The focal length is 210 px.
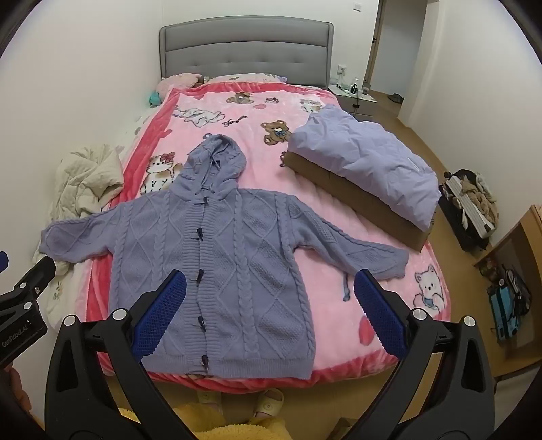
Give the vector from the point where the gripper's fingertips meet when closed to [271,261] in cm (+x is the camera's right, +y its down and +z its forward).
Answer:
(0.3, 8.4, 39.5)

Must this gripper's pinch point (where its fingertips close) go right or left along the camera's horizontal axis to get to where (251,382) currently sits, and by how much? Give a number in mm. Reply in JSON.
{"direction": "left", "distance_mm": 44}

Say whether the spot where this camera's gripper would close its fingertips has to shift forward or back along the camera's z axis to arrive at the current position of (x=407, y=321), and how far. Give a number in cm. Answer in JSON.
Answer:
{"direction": "back", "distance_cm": 6.3}

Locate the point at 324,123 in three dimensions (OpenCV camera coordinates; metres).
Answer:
(0.186, -0.309, 0.646)

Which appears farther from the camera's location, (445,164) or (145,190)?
(445,164)

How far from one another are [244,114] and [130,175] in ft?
2.240

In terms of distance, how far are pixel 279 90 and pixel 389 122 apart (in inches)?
73.97

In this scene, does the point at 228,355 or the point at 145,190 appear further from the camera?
the point at 145,190

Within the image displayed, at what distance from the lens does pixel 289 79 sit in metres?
1.578

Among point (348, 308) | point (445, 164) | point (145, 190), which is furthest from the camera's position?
point (445, 164)

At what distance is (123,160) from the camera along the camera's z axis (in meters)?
0.780

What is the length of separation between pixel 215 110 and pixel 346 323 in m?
1.225

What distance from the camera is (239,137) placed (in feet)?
2.980

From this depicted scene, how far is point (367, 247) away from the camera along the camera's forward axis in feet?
1.847

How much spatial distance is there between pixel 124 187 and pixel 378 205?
918 millimetres

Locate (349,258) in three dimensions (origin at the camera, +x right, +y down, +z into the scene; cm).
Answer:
(22.1, 12.2, 54.0)

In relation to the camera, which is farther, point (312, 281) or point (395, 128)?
point (395, 128)

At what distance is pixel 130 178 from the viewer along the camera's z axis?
0.707 metres

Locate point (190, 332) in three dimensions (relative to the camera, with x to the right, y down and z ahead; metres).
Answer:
(-0.184, 0.276, 0.406)

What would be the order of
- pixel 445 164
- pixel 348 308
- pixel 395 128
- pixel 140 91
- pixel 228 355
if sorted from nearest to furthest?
pixel 228 355, pixel 348 308, pixel 140 91, pixel 445 164, pixel 395 128

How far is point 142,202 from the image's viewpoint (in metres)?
0.619

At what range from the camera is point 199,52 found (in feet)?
4.378

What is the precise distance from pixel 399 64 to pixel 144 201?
4462 mm

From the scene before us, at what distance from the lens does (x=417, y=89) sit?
1813 millimetres

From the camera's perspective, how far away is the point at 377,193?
56.2cm

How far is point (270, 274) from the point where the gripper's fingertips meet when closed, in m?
0.379

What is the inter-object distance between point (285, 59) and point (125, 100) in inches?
52.56
